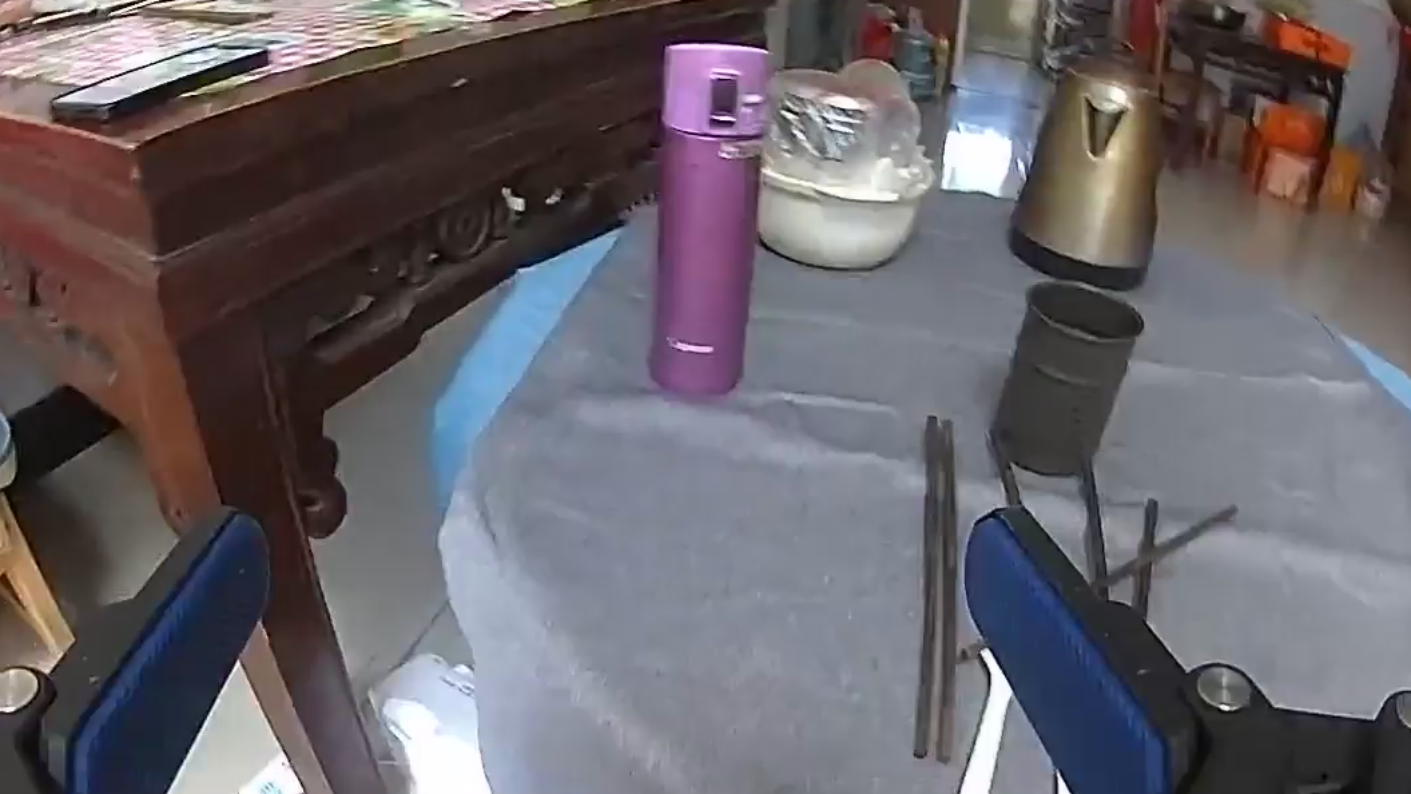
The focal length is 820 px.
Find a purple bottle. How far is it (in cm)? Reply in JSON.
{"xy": [714, 80], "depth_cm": 45.3}
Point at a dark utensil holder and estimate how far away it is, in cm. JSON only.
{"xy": [1069, 352], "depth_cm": 43.3}
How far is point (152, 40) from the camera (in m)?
0.64
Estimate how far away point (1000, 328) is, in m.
0.67
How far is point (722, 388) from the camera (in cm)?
54.8
